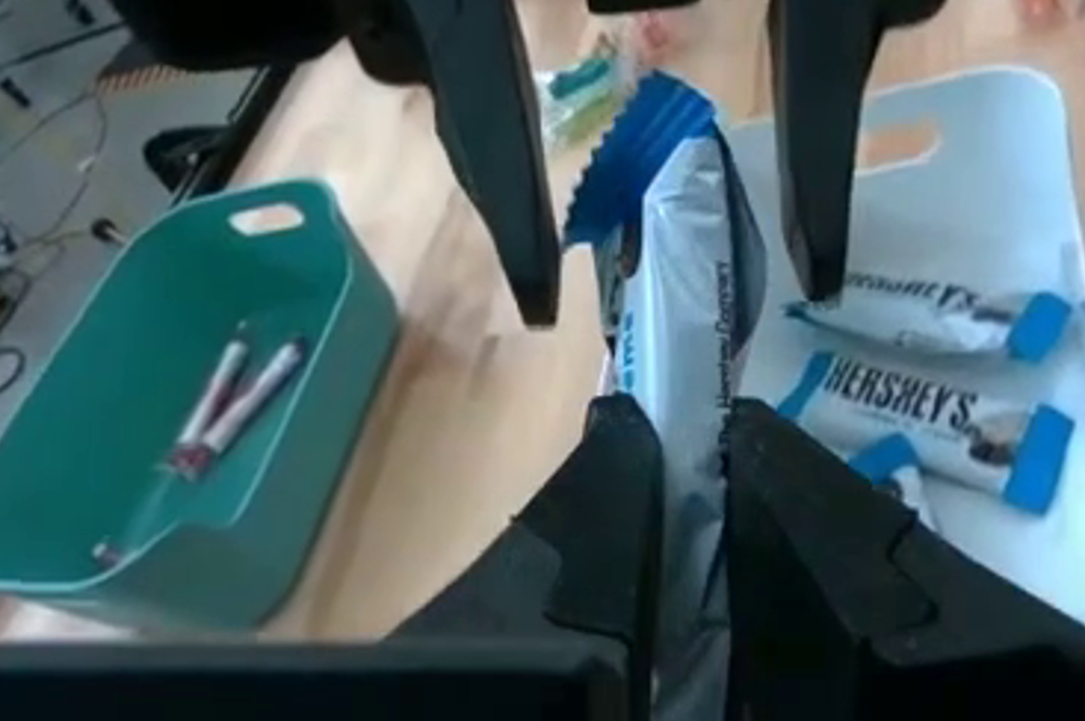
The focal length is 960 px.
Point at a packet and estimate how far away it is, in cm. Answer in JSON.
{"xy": [985, 438], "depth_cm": 28.8}
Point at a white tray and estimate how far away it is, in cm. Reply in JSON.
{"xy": [991, 187], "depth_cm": 32.4}
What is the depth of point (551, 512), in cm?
7.6
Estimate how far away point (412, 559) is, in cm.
38.0
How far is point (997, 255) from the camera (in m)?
0.337
